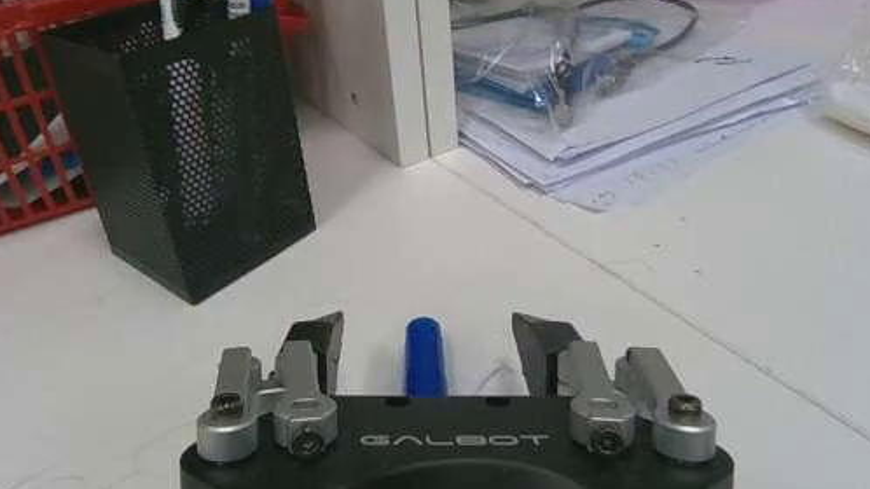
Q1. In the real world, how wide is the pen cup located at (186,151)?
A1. about 9.3 cm

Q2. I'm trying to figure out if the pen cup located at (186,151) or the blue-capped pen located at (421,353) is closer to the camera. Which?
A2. the blue-capped pen

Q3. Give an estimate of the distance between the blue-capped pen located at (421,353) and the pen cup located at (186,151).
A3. about 11.8 cm

